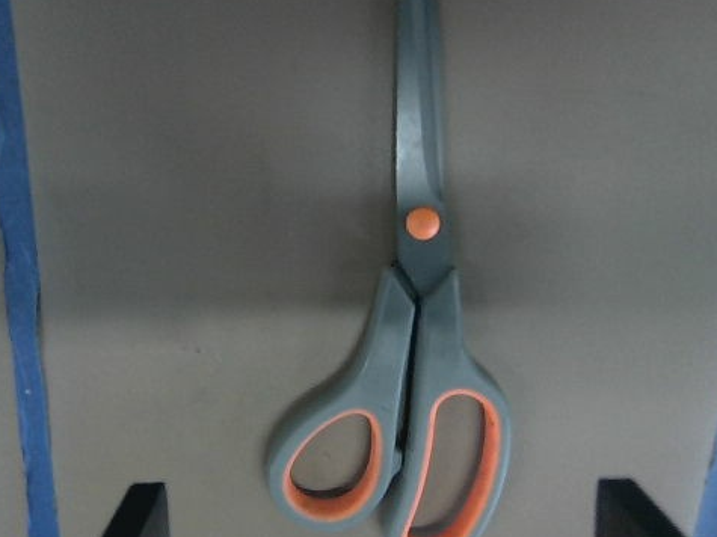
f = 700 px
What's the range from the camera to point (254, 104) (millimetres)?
Approx. 200 millimetres

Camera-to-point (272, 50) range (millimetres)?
Approx. 195 millimetres

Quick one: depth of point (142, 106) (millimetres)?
Approx. 197 millimetres

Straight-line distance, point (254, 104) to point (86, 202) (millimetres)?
Approx. 59 millimetres

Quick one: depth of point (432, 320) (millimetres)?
Approx. 220 millimetres

